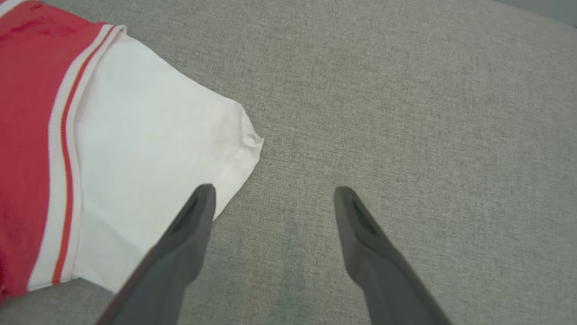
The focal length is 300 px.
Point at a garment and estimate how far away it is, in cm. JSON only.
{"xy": [3, 221], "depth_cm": 15.5}
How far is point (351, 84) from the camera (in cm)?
20.5
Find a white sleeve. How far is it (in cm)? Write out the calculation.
Location: (168, 139)
Edge pixels: (76, 276), (196, 82)
Size in pixels = √((196 − 76)² + (276 − 82)²) = 228 px
Real size ≈ 13.0 cm
Distance from the camera = focal length × real size ÷ size in pixels = 300 × 13.0 ÷ 228 = 17.1 cm
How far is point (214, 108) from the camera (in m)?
0.183
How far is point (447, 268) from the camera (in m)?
0.179
